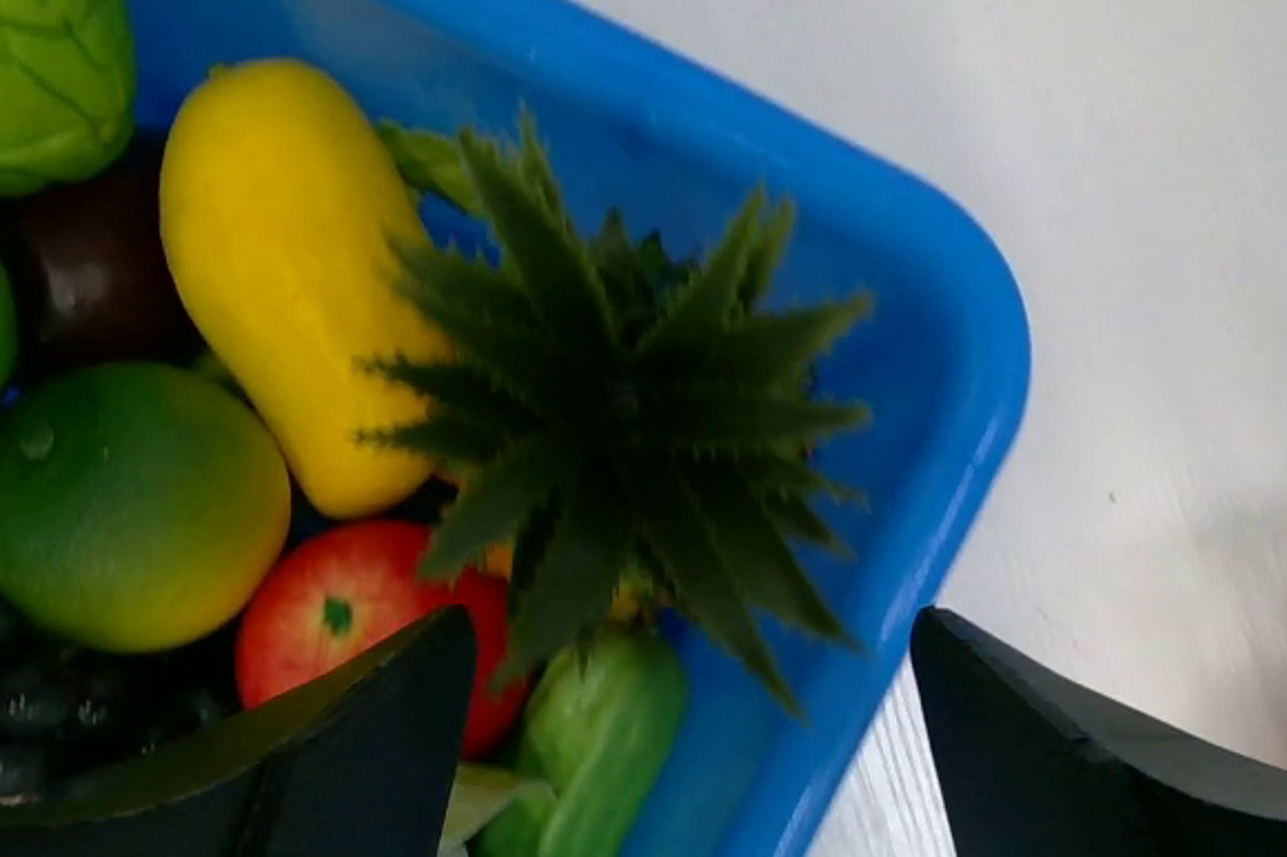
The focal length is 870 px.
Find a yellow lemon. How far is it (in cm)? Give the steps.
Location: (276, 249)
Opposite edges: (207, 340), (419, 223)
Size in pixels = √((419 - 207)² + (340 - 223)²) = 242 px
Real size ≈ 6.4 cm
Depth = focal length · real size / size in pixels = 870 · 6.4 / 242 = 23.0 cm
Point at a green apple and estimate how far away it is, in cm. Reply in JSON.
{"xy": [120, 505], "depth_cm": 20.0}
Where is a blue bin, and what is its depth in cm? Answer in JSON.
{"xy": [930, 427], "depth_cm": 18.3}
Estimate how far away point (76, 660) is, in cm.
20.8
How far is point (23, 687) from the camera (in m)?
0.188
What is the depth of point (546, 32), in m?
0.177
